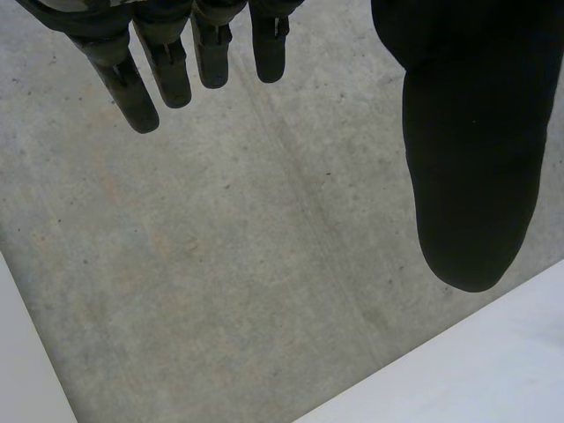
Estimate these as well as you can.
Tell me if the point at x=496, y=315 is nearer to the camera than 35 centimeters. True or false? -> false
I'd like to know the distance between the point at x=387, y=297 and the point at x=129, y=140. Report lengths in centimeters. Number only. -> 63.1
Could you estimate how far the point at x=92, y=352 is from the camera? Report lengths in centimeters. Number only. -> 65.0
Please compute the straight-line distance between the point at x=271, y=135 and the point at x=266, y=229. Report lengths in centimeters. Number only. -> 20.3
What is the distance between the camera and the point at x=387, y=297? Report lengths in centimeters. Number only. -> 75.2
